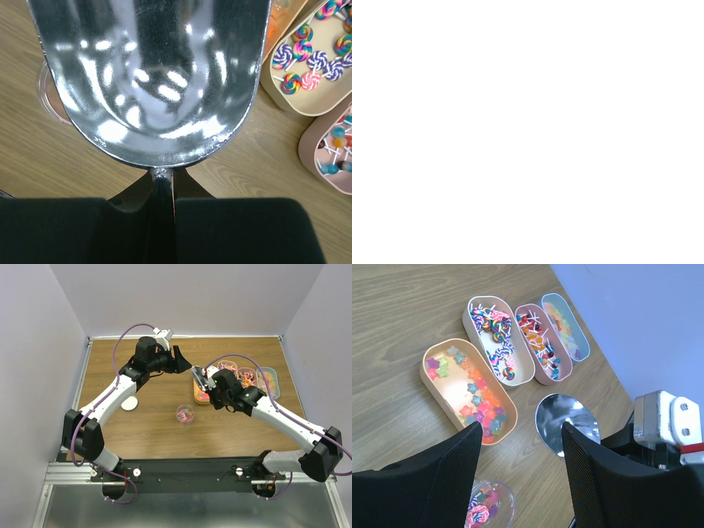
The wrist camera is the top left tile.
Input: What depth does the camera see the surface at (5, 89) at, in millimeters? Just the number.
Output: 274
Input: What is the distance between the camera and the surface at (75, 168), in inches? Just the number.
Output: 11.6
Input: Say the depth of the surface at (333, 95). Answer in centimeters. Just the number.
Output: 26.7
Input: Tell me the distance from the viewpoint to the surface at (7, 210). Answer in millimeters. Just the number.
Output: 34
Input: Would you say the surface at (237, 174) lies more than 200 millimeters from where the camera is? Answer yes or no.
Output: yes
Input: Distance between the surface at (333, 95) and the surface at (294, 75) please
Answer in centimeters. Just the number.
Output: 5.2
